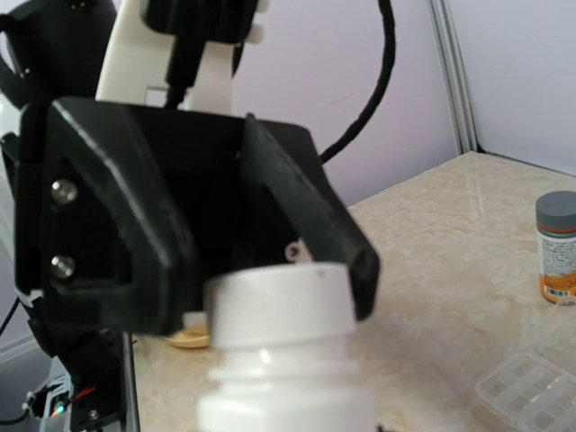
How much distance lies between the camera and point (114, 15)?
0.205 m

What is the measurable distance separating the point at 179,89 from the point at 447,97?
0.838 metres

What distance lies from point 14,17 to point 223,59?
0.356ft

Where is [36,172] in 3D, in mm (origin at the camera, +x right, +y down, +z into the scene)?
(-79, -14, 136)

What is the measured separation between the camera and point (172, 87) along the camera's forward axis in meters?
0.157

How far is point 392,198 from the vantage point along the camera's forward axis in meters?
0.791

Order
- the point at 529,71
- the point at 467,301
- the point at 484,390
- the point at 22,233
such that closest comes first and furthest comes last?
the point at 22,233
the point at 484,390
the point at 467,301
the point at 529,71

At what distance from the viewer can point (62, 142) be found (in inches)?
4.22

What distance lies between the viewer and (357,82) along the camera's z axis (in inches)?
31.93

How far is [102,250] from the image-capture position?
12.0cm

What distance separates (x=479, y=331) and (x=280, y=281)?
16.84 inches

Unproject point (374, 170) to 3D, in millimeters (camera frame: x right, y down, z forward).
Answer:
(176, -88, 873)

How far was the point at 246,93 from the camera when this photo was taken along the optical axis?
0.748m

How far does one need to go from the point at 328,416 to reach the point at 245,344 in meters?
0.018

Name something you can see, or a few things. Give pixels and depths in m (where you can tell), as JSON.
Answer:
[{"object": "clear compartment box", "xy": [531, 388]}, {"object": "vial", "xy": [286, 379], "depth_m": 0.072}]

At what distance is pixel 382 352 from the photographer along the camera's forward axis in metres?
0.461

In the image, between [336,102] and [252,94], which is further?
[336,102]

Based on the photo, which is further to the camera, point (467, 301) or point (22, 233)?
point (467, 301)
